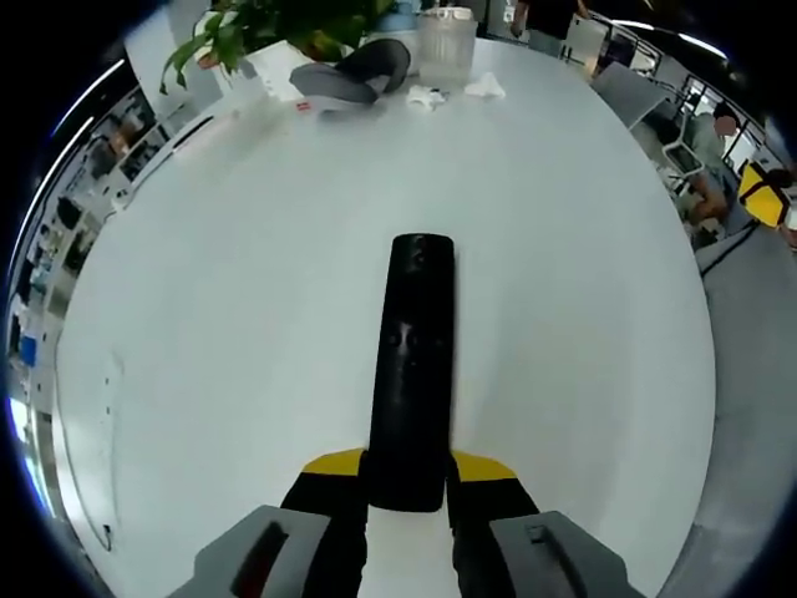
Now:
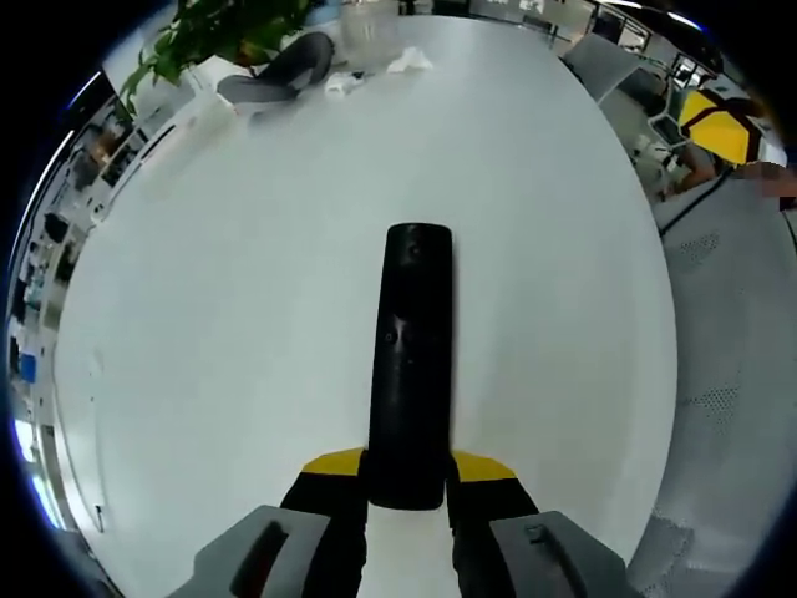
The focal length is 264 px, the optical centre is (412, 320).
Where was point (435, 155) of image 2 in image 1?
[547, 192]
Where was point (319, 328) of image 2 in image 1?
[479, 357]
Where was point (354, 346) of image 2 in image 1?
[517, 376]
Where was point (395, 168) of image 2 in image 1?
[517, 200]
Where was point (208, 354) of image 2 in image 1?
[318, 383]
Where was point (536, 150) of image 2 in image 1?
[616, 196]
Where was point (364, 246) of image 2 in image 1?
[511, 275]
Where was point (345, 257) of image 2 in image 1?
[495, 285]
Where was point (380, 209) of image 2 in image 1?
[517, 240]
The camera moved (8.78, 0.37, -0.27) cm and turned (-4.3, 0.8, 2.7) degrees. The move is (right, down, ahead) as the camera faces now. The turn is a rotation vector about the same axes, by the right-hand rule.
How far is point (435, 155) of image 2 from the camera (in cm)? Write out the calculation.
Match in image 1: (547, 192)
Lens distortion: too large to triangulate
Depth by eye: about 17.9 cm
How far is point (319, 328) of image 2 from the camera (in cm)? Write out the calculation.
Match in image 1: (479, 357)
Lens distortion: small
With the camera's turn undone = (479, 357) rotated by (4.3, -0.8, -2.7) degrees = (476, 334)
Disparity in x = 476 - 319 = 157 px
Pixels from centre = 476 - 412 = 64 px
Depth = (focal length * move right - pixels from centre * move ahead) / disparity = (264 * 8.78 - 64 * (-0.27)) / 157 = (2317.92 - (-17.28)) / 157 = 2335.2 / 157 = 14.9 cm
